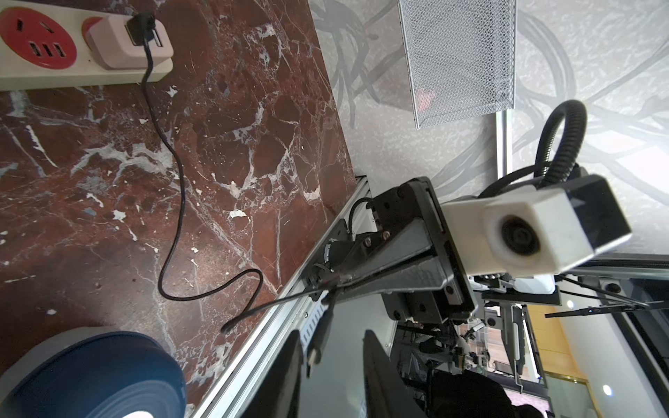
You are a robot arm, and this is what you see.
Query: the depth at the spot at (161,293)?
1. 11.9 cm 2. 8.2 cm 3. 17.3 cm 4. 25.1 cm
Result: 4.
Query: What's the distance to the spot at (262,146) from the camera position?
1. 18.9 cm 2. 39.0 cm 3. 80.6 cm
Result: 2.
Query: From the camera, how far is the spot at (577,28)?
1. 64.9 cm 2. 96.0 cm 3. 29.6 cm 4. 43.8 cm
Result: 4.
